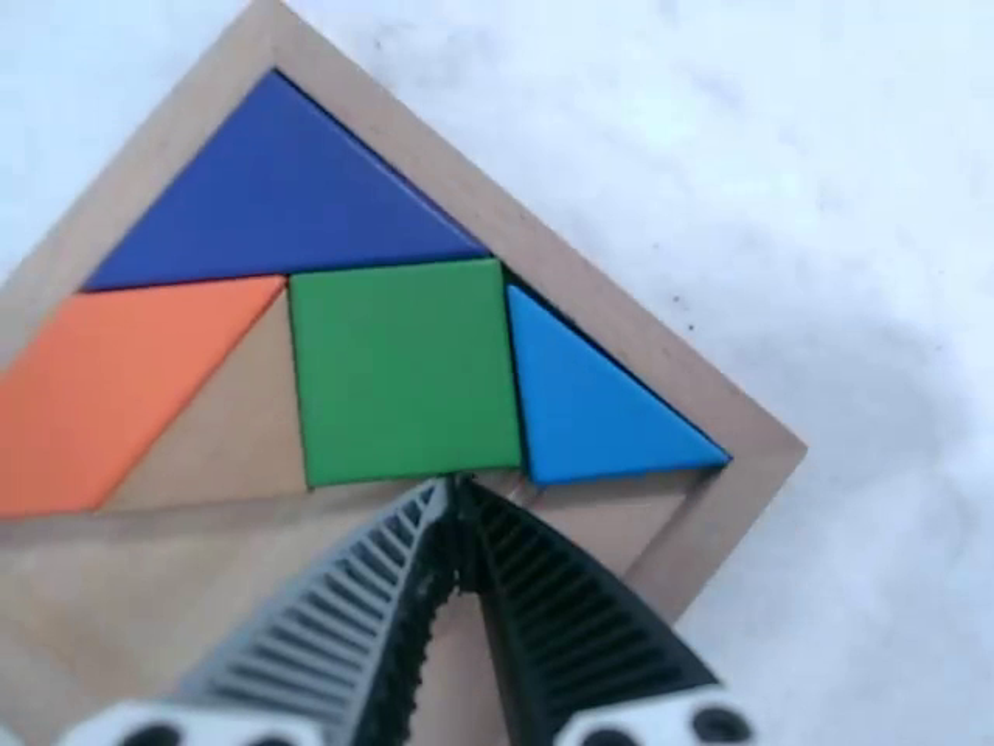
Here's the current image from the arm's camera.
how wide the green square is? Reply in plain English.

Approximately 35 mm.

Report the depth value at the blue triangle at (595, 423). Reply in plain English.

116 mm from the camera.

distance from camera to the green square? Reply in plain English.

Depth: 115 mm.

